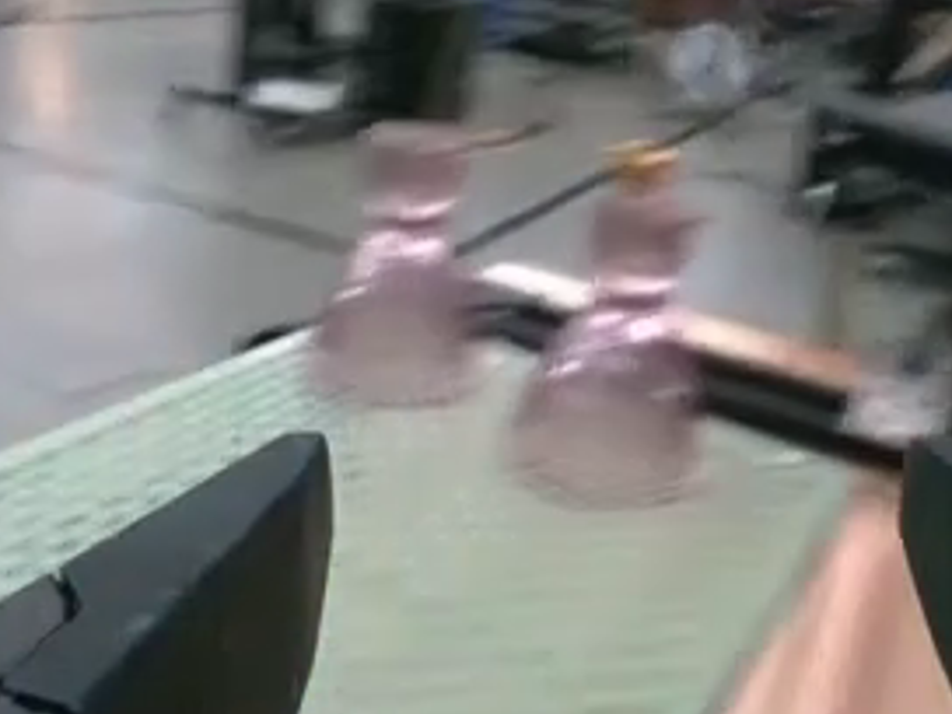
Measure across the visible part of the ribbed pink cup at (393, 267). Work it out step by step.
Actual size ≈ 10.1 cm
Edges: (393, 124), (393, 404)
Apparent size = 404 - 124 = 280 px
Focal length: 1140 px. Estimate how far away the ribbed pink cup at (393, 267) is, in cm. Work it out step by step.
Distance from the camera = focal length × actual size / apparent size = 1140 × 10.1 / 280 = 41.1 cm
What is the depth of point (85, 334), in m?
2.63
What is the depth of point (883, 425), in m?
0.72
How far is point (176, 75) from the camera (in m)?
5.04
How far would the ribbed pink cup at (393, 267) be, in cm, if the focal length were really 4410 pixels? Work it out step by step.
Distance from the camera = focal length × actual size / apparent size = 4410 × 10.1 / 280 = 159.1 cm
